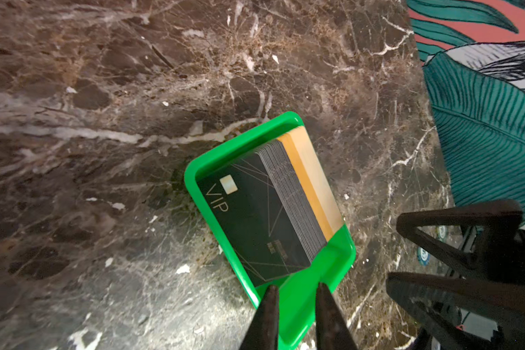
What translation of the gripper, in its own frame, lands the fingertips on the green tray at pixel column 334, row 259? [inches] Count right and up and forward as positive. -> [1.4, -2.8, 3.2]
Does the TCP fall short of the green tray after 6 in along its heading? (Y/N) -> N.
